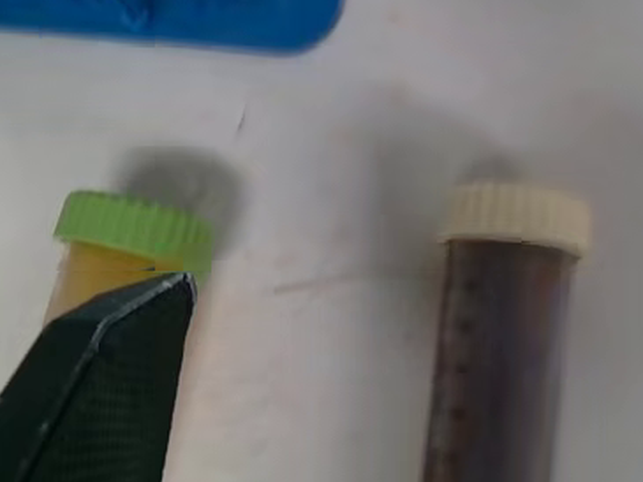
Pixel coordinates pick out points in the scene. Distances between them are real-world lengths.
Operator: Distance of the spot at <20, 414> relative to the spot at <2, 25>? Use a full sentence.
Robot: The real-world distance between the spot at <2, 25> and the spot at <20, 414> is approximately 151 mm.
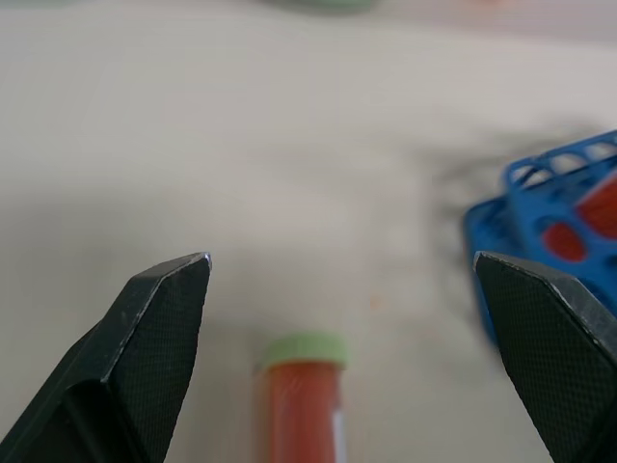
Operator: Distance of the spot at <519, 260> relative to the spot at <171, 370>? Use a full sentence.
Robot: The real-world distance between the spot at <171, 370> and the spot at <519, 260> is approximately 80 mm.
